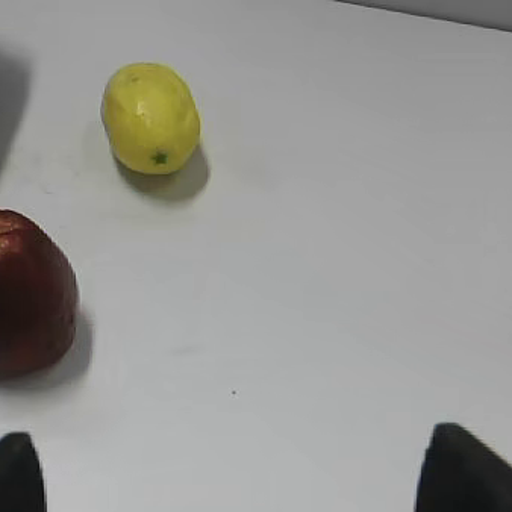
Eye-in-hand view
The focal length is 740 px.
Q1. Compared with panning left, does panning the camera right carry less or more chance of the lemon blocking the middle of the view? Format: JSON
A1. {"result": "less"}

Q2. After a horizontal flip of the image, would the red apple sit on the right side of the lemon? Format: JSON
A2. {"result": "yes"}

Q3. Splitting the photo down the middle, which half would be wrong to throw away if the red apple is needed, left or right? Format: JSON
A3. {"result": "left"}

